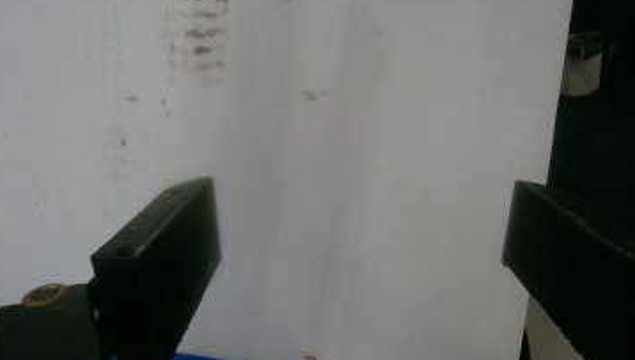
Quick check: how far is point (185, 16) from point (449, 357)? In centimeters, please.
29.9

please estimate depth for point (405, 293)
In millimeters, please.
265

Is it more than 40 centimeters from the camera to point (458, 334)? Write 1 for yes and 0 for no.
0

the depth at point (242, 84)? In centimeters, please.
26.4

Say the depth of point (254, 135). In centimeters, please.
26.6

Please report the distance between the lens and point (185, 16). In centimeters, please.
26.5

